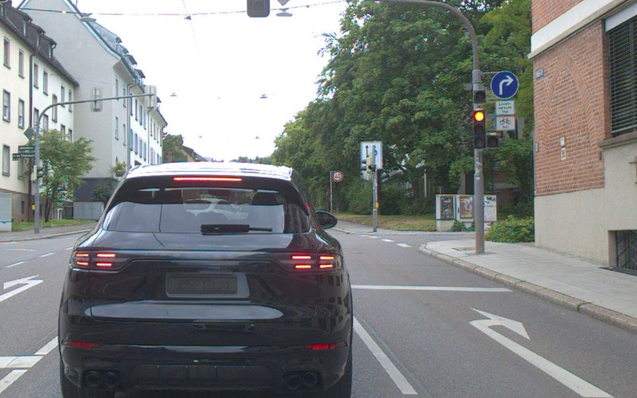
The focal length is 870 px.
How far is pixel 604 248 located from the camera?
16542 millimetres

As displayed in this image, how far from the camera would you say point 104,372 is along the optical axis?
5239 mm

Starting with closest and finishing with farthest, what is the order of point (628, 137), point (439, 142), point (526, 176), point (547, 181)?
point (628, 137) → point (547, 181) → point (439, 142) → point (526, 176)

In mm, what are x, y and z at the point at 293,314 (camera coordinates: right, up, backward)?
(-155, -682, -5440)

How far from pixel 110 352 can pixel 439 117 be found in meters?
40.3

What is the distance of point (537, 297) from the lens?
42.7 ft

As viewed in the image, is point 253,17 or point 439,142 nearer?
point 253,17

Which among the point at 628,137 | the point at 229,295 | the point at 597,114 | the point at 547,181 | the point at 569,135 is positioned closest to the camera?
the point at 229,295

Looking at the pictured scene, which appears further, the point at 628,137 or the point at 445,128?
the point at 445,128

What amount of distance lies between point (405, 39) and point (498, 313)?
33989 millimetres

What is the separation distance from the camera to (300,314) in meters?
5.41

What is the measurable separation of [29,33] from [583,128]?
159ft

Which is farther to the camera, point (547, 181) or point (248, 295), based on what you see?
point (547, 181)

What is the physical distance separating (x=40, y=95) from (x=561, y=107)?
1737 inches

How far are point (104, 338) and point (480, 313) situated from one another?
6.72m

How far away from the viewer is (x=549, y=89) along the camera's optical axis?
1933cm

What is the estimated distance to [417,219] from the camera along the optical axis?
1723 inches

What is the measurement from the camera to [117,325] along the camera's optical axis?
206 inches

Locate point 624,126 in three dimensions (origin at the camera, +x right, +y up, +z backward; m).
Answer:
(5.57, 1.26, -16.21)

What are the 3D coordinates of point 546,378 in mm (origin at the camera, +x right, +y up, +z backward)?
(1856, -1389, -7253)

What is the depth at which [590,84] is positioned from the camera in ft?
56.2

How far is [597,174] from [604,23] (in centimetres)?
268

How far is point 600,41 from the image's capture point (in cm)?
1657
